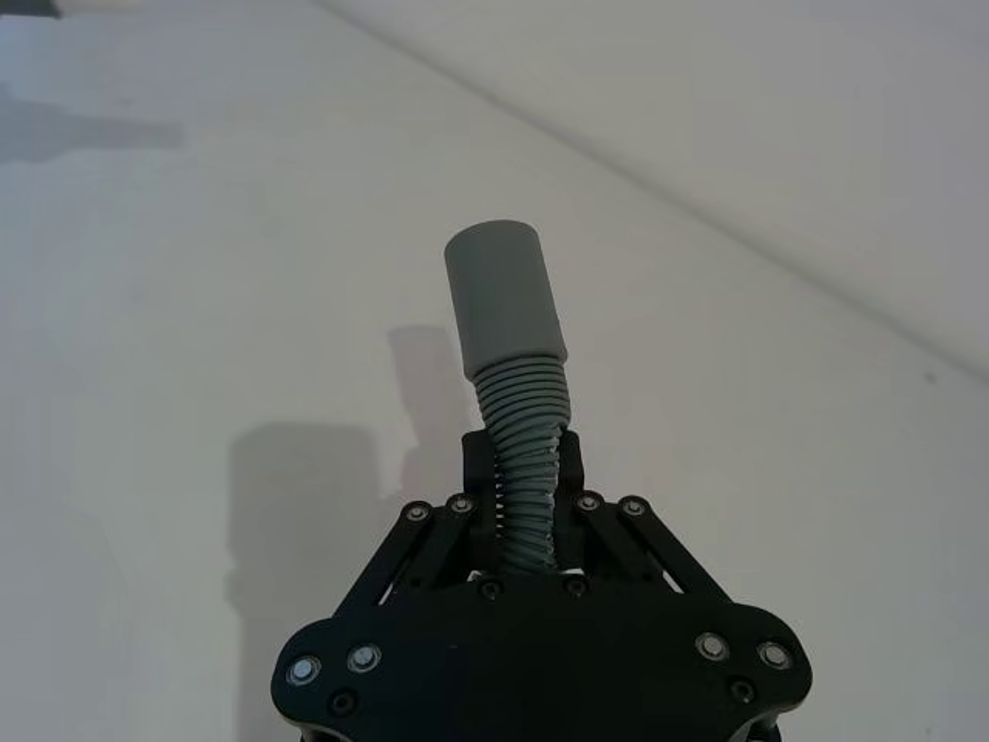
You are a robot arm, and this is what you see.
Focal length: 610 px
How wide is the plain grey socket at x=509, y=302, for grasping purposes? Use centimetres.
The real-world width of the plain grey socket at x=509, y=302 is close to 2.9 centimetres.
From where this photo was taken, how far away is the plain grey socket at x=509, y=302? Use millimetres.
Seen from the camera, the plain grey socket at x=509, y=302 lies at a depth of 173 millimetres.
